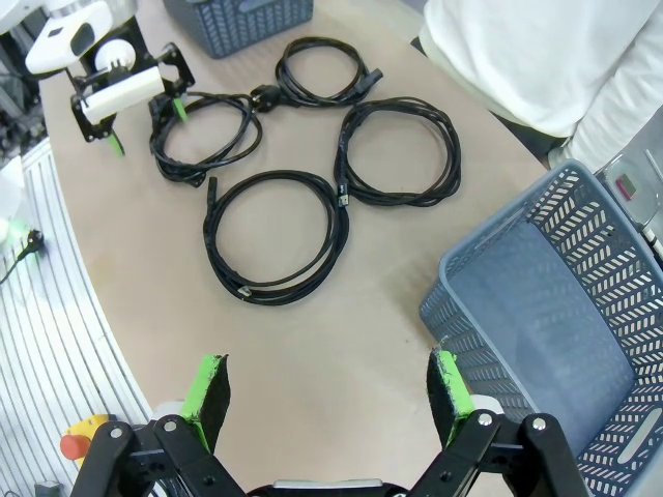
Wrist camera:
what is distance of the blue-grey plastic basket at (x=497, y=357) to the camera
26.6 centimeters
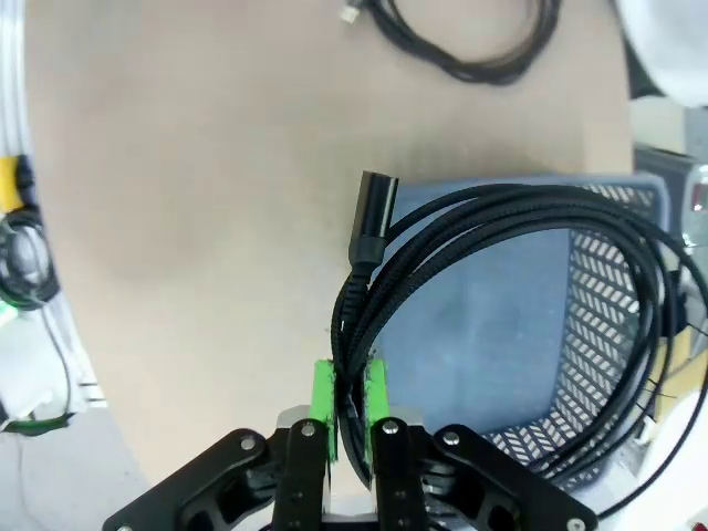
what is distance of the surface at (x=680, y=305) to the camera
127.4 centimeters
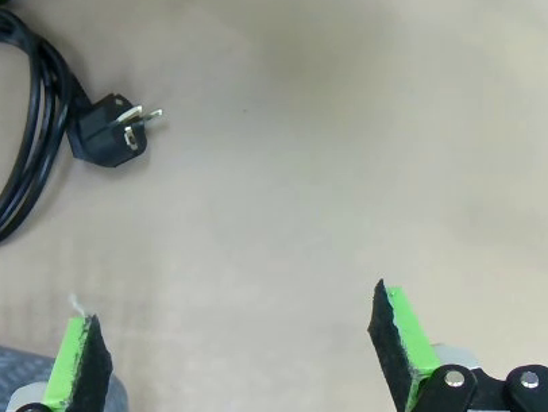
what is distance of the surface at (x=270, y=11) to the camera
27.3 centimeters
